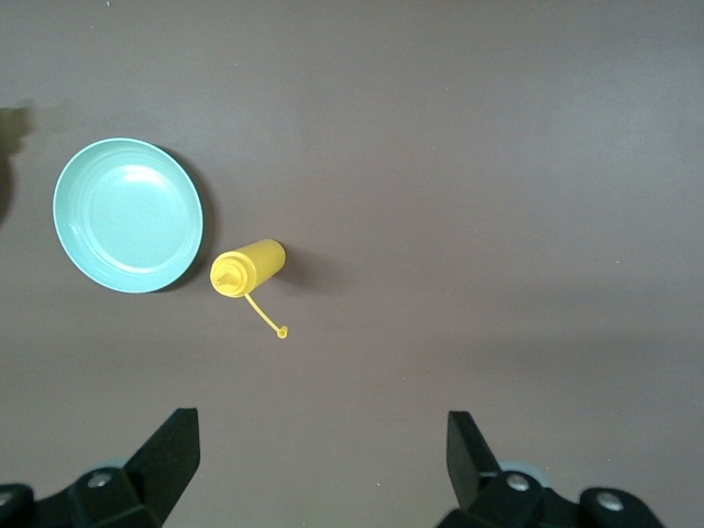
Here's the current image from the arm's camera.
[request] Camera distance of the bottle seen at 246,270? Round it.
[reply] Looks like 42cm.
[request] dist the plate seen at 128,216 to the bottle seen at 246,270? Round it.
[reply] Roughly 25cm.
[request] What's the range from the camera to the plate seen at 128,216? Round it.
[reply] The camera is 56cm from the plate seen at 128,216.
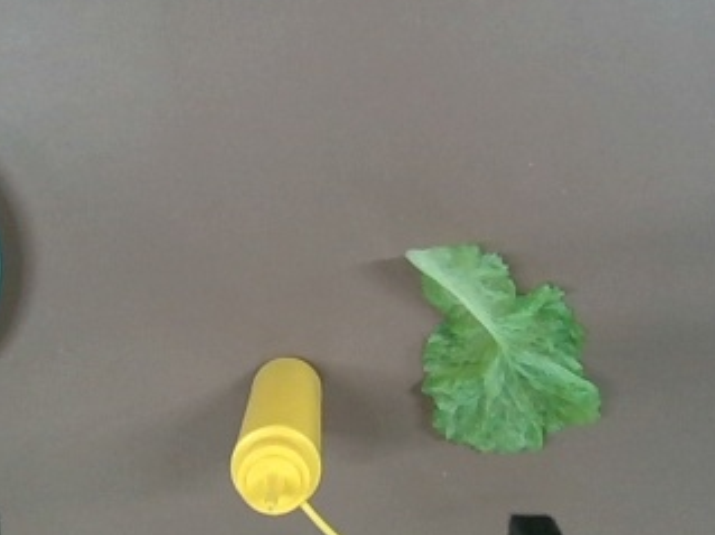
[request] Camera distance of the green lettuce leaf seen at 498,350? Round it.
[reply] Looks like 58cm.
[request] dist the yellow squeeze bottle seen at 276,435 to the green lettuce leaf seen at 498,350? Round it.
[reply] Roughly 18cm.
[request] What's the range from the camera to pixel 115,515? Round it.
[reply] The camera is 61cm from pixel 115,515.
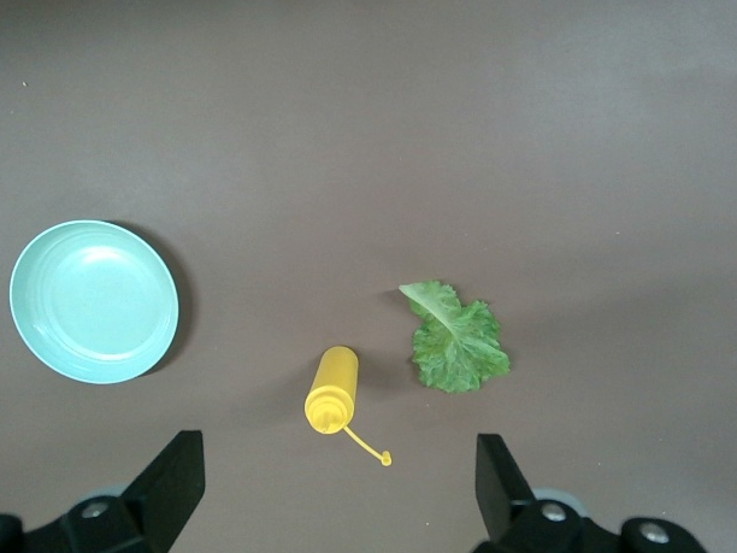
[request] Camera distance of the yellow squeeze bottle seen at 332,388? Round it.
[reply] Looks like 45cm.
[request] dist pixel 154,357 to pixel 98,341? Round it.
[reply] Roughly 8cm.
[request] What's the range from the camera to the lettuce leaf seen at 459,345? Round it.
[reply] The camera is 56cm from the lettuce leaf seen at 459,345.
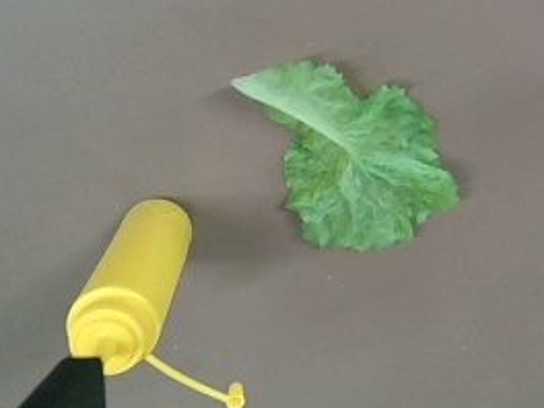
[request] Camera distance of pixel 75,13? Round it.
[reply] Looks like 52cm.
[request] dist the lettuce seen at 355,159 to pixel 262,124? Round it.
[reply] Roughly 7cm.
[request] What's the range from the camera to the lettuce seen at 355,159? Round it.
[reply] The camera is 53cm from the lettuce seen at 355,159.
